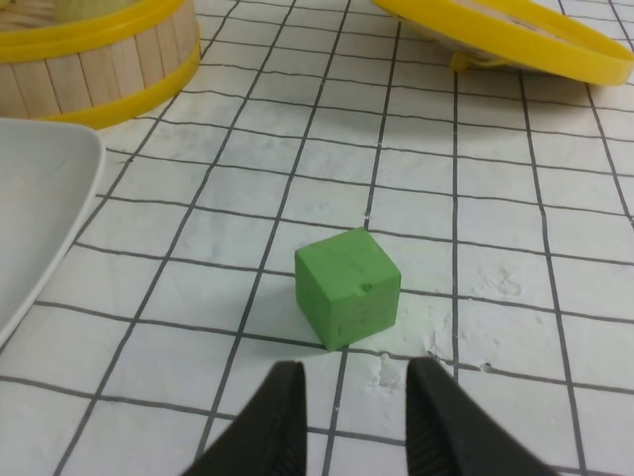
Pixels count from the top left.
spatial distance the surface at [541, 303] to the surface at [557, 264]: 30 millimetres
the surface at [321, 50] camera depth: 474 millimetres
farther of the surface at [140, 215] and the surface at [541, 303]: The surface at [140, 215]
